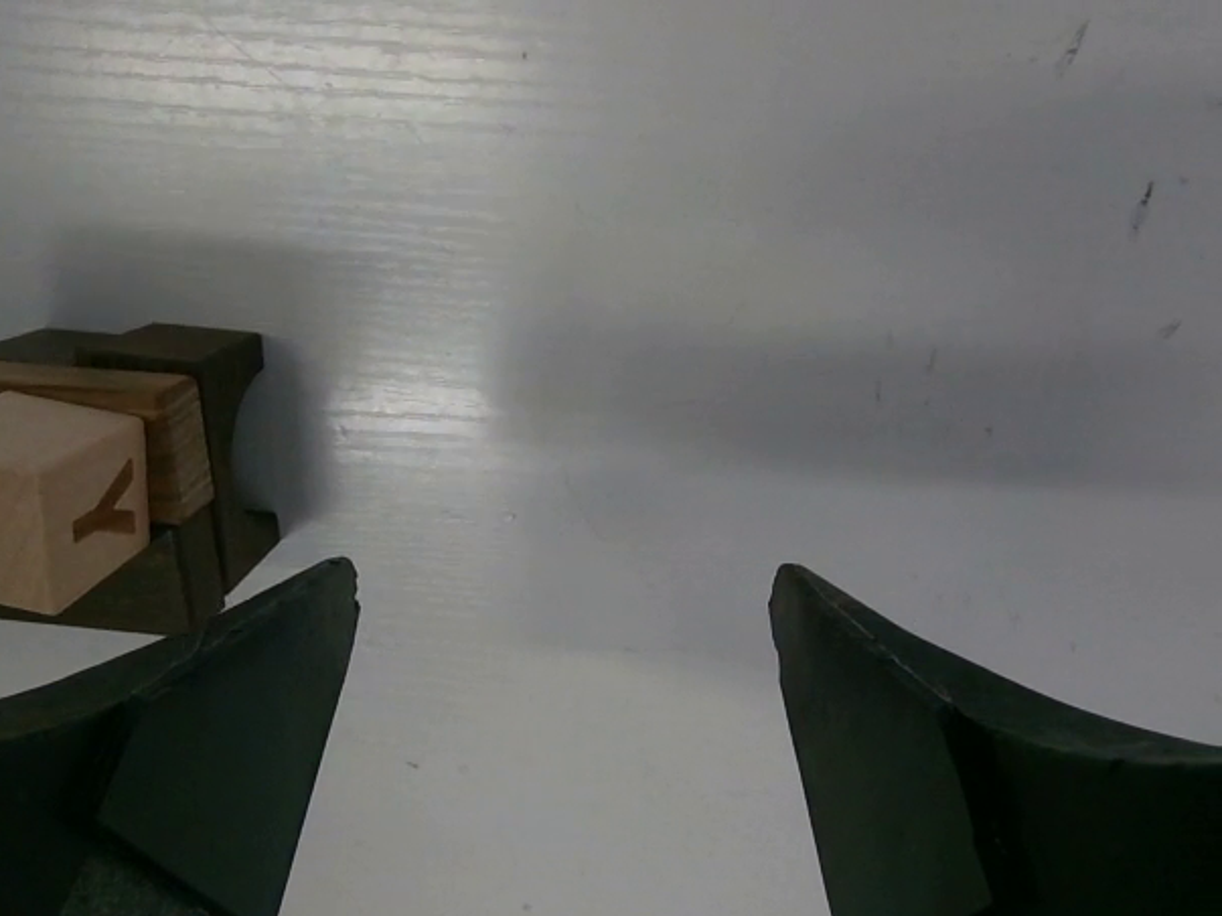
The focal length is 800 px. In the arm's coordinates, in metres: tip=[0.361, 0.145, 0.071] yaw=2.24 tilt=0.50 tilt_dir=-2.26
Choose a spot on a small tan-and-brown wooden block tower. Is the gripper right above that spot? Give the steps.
Small tan-and-brown wooden block tower: pixel (35, 481)
Going straight down, the gripper lands at: (597, 469)
Error right in the picture ~ -0.087 m
Error up in the picture ~ 0.023 m
Picture right, in the arm's axes = (cos(yaw), sin(yaw)) = (cos(2.24), sin(2.24)) = (-0.620, 0.784)
Picture up, in the arm's axes = (-sin(yaw), cos(yaw)) = (-0.784, -0.620)
Move = error right * picture right + error up * picture up = -0.087 * (-0.620, 0.784) + 0.023 * (-0.784, -0.620) = (0.036, -0.082) m
Target = tip + move = (0.361, 0.145) + (0.036, -0.082) = (0.397, 0.063) m
Distance to move = sqrt(0.036**2 + (-0.082)**2) = 0.090 m
Lined up (within 0.02 m)? 0.090 >= 0.02, so no
